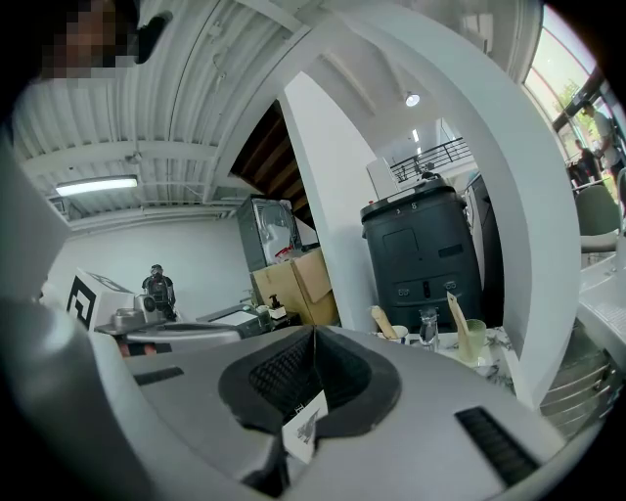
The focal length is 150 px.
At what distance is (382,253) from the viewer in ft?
2.412

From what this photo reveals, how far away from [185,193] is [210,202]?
1.832 ft

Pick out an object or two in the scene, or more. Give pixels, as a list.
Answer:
- green cup (473,342)

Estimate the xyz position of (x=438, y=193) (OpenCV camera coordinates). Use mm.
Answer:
(561, -263, 531)

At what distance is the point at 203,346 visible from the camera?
9.3 centimetres

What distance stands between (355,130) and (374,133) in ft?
10.263

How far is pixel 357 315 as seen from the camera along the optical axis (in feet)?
2.808

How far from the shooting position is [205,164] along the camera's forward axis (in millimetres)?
1721

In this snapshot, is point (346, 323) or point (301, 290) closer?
point (301, 290)

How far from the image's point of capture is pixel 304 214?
2.697m

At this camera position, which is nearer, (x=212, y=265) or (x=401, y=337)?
(x=401, y=337)

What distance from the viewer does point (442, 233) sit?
0.540 m

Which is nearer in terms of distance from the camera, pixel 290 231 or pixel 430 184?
pixel 430 184

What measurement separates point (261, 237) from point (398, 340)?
1.454m

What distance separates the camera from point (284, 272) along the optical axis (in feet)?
2.669

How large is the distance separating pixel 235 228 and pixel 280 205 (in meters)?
2.110

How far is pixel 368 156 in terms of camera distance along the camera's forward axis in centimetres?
223.9

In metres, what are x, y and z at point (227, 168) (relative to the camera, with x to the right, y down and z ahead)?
(-1.243, -1.172, 1.766)
